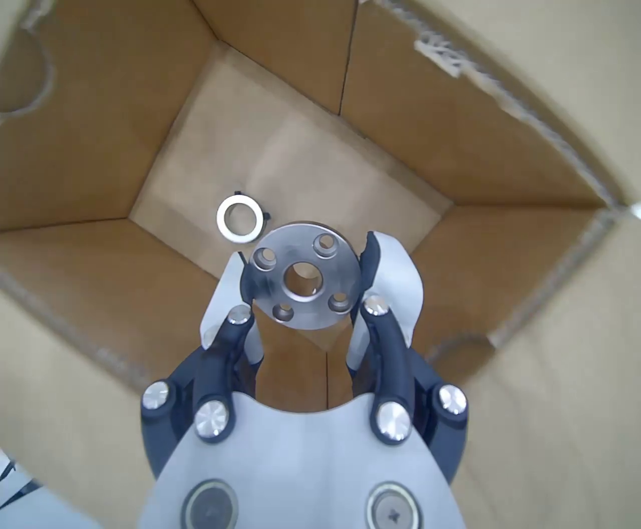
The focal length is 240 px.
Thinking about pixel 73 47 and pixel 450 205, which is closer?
pixel 73 47

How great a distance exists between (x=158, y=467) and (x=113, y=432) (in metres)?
0.127

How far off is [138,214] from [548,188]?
0.361m

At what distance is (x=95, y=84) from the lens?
0.507 feet

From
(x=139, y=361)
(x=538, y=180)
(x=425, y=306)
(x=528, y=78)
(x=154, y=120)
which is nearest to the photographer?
(x=528, y=78)

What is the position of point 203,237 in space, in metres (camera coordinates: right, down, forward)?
(-0.123, -0.019, 0.269)

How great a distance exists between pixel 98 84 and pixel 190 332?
195 mm

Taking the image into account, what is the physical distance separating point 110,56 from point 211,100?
0.097 meters

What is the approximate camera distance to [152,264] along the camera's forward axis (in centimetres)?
23.1

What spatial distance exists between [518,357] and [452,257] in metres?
0.094

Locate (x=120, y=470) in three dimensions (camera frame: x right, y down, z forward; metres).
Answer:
(-0.122, 0.139, 0.138)

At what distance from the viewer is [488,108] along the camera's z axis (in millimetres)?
102

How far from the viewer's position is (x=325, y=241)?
107 mm

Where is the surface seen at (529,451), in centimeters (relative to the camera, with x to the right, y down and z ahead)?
(10.7, 9.5, 10.1)

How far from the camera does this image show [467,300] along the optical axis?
0.145 m

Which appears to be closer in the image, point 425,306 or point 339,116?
point 425,306

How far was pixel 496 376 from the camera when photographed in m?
0.112

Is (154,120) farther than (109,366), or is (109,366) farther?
(154,120)

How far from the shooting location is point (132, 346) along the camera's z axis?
0.151 metres

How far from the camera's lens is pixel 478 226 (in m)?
0.181

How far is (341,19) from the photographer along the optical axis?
108mm

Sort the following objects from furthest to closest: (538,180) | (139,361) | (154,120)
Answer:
(154,120), (139,361), (538,180)

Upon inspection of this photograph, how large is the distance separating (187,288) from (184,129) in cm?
16.6
